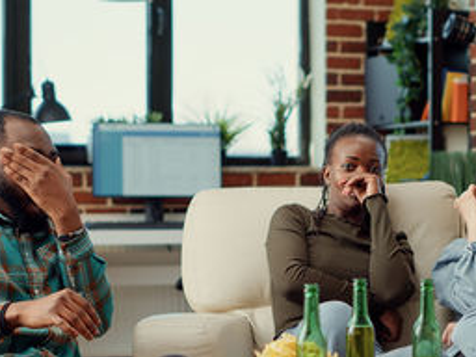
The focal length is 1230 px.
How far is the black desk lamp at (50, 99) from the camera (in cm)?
541.4
